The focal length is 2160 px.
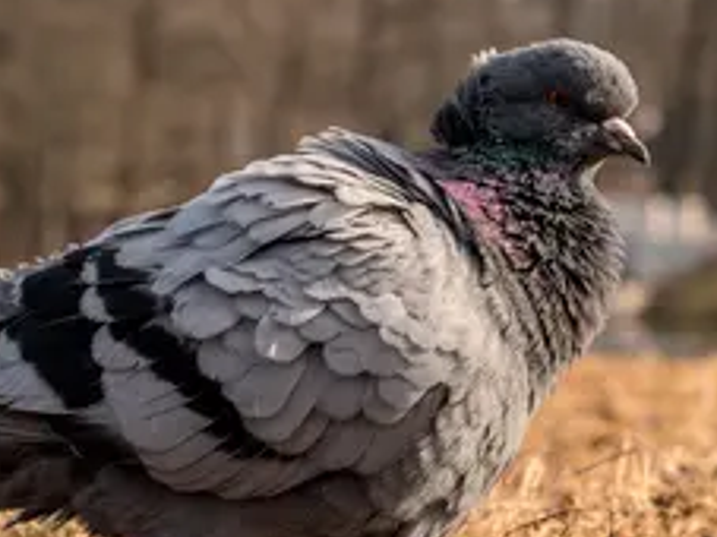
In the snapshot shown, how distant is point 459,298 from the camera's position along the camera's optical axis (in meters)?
3.41

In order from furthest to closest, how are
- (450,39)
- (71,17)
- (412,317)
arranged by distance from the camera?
(450,39) → (71,17) → (412,317)

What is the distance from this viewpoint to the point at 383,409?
3.31 meters

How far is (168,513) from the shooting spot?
344 centimetres

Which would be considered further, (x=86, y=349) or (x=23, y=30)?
(x=23, y=30)

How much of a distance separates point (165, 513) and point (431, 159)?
840 mm

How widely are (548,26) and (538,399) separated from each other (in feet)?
105

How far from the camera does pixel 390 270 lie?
335 centimetres

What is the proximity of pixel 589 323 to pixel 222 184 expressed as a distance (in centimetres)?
70

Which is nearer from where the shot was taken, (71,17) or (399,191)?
(399,191)

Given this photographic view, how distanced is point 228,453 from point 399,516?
286mm

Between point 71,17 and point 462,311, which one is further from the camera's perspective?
point 71,17

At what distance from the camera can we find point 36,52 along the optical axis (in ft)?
94.9

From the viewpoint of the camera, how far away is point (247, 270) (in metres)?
3.37

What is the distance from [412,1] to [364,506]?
3045 cm

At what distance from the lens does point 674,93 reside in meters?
35.3

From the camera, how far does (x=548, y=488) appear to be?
4928mm

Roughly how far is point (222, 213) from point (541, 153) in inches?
26.1

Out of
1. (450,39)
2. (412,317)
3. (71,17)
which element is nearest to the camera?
(412,317)

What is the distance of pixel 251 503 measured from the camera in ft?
11.2

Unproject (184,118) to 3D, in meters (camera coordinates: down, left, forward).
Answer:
(-2.11, 2.45, 30.50)

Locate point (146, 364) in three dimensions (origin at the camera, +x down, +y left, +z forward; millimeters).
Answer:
(150, 328, 3350)

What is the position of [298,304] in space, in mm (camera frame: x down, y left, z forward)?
(56, 92, 3328)
